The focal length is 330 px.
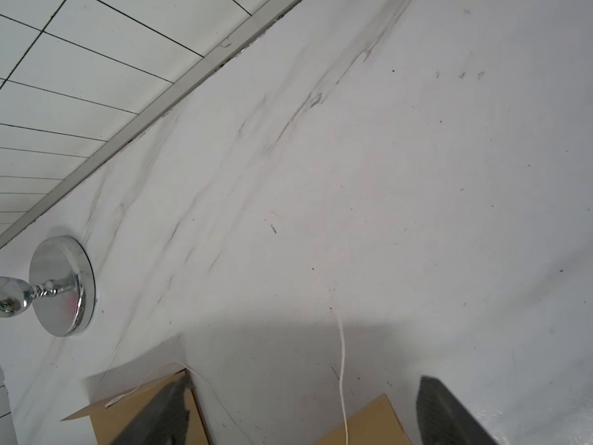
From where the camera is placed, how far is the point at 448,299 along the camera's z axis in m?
0.275

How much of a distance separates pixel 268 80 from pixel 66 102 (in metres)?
0.242

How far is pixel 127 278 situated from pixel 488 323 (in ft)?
1.460

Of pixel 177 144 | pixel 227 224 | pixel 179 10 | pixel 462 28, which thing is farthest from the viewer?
pixel 177 144

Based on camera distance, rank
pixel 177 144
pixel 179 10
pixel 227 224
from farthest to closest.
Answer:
pixel 177 144 > pixel 227 224 > pixel 179 10

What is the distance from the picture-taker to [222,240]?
387mm

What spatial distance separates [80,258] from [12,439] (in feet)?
1.648

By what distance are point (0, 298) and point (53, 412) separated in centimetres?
24.8

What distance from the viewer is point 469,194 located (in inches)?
10.39

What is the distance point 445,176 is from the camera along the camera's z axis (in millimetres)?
272

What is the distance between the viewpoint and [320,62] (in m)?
0.319

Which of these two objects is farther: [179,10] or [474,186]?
[179,10]

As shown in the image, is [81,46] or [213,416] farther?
[213,416]

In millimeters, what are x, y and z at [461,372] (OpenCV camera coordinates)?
(137, 115, 274)

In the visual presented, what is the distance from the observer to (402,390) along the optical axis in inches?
11.71

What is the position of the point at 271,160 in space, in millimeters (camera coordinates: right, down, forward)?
(-27, -62, 351)

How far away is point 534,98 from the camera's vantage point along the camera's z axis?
240mm

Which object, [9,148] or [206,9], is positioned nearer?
[206,9]

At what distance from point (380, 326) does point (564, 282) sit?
14.3 cm

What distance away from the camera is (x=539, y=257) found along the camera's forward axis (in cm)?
24.5

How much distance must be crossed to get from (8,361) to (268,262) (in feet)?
2.098

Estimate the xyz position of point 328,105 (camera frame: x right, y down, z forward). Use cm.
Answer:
(3.1, -10.7, 31.7)

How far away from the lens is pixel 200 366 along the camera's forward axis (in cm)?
41.2
